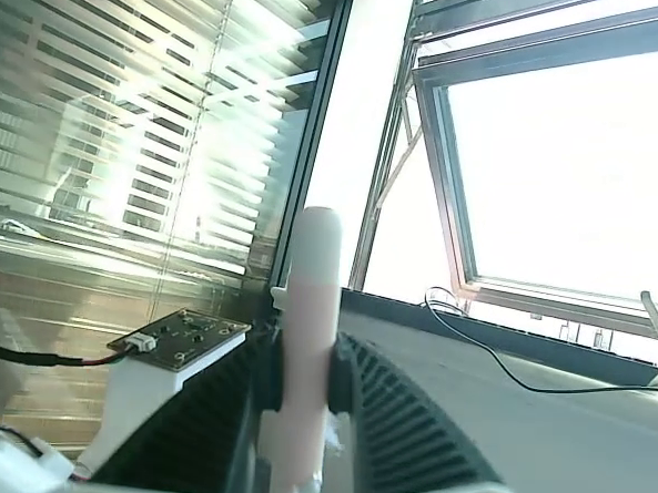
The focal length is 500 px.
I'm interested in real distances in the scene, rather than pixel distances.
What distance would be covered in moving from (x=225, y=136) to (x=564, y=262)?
0.649m

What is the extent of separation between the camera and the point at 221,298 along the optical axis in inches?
30.71

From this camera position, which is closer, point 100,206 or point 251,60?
point 100,206

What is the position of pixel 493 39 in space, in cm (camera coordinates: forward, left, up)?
(87.1, -28.5, 36.0)

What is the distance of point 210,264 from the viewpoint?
0.765 meters

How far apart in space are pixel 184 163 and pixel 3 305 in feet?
0.949

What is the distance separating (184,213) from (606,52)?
0.674 m

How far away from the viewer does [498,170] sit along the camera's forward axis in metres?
0.972

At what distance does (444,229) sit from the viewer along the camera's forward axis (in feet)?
3.537

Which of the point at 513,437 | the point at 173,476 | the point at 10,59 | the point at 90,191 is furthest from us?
the point at 90,191

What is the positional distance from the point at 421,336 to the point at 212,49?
1.661 feet

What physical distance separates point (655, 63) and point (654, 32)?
4.3 cm

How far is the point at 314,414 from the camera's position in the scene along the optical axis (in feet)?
0.415

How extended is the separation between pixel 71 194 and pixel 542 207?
30.63 inches

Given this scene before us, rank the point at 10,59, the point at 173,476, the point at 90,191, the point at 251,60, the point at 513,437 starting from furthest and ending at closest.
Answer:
1. the point at 251,60
2. the point at 90,191
3. the point at 10,59
4. the point at 513,437
5. the point at 173,476

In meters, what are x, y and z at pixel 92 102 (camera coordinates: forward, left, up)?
(0.640, 0.299, 0.182)

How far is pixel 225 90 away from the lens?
0.754 m

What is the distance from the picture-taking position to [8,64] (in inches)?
22.84

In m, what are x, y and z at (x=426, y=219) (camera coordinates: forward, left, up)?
(1.050, -0.206, 0.056)

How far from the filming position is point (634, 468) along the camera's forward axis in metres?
0.401

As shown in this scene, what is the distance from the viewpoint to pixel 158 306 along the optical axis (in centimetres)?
71.8

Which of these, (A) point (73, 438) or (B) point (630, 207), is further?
(B) point (630, 207)

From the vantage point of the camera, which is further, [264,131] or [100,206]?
[264,131]
